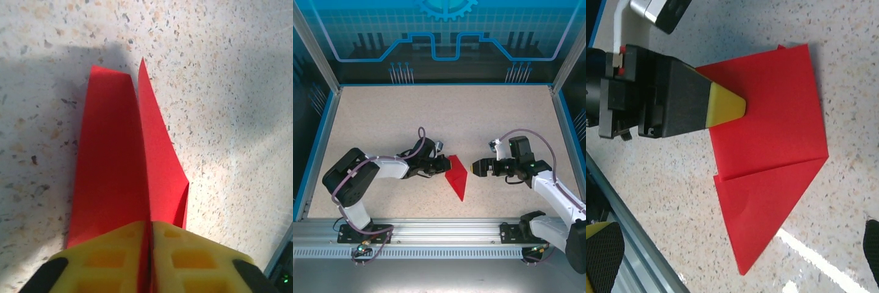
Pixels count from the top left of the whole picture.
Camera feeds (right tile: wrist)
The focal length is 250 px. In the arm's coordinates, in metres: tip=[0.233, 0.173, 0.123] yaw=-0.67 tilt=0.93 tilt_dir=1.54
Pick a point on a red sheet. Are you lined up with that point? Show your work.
Red sheet: pixel (771, 145)
Where the gripper would land if lowered straight down: (845, 218)
Gap right in the image ~ -0.051 m
Gap up in the image ~ 0.059 m
Image right, in the arm's axes = (cos(yaw), sin(yaw)) = (cos(-0.67), sin(-0.67)) = (0.784, -0.621)
Image up, in the arm's axes = (-sin(yaw), cos(yaw)) = (0.621, 0.784)
Move = gap right * image right + gap up * image up = -0.051 * (0.784, -0.621) + 0.059 * (0.621, 0.784) = (-0.003, 0.078) m
New position = tip + move = (0.233, 0.173) + (-0.003, 0.078) = (0.230, 0.251) m
Distance to move = sqrt((-0.003)**2 + 0.078**2) = 0.078 m
Lined up (within 0.02 m)? 0.078 >= 0.02, so no
